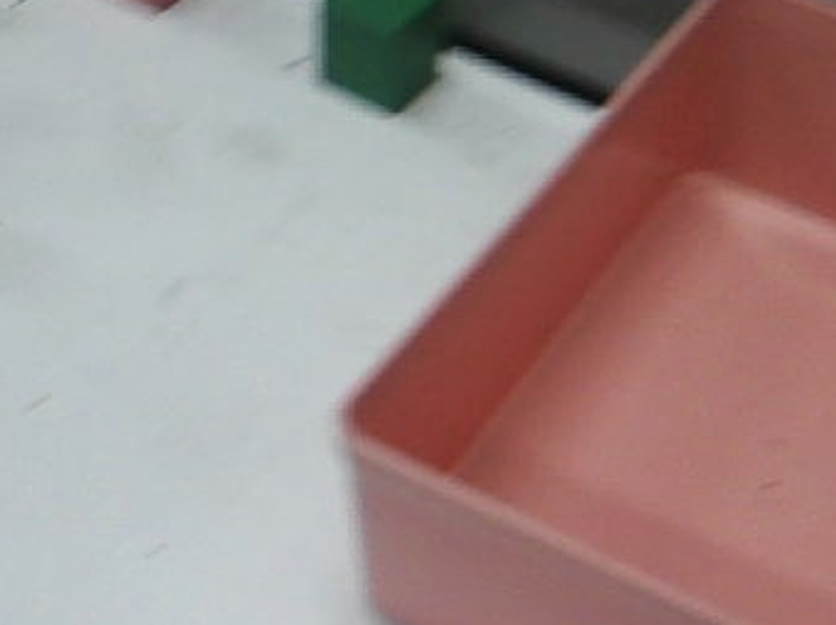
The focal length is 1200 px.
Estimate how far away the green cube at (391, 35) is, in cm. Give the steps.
Actual size: about 6.1 cm
Edge pixels: (325, 13), (439, 51)
Size in the image = sqrt((439 - 325)^2 + (51 - 13)^2) = 120 px
Depth = focal length * actual size / size in the image = 1200 * 6.1 / 120 = 61.0 cm
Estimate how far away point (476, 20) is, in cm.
64.8
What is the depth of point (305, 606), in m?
0.444
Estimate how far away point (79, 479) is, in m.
0.470
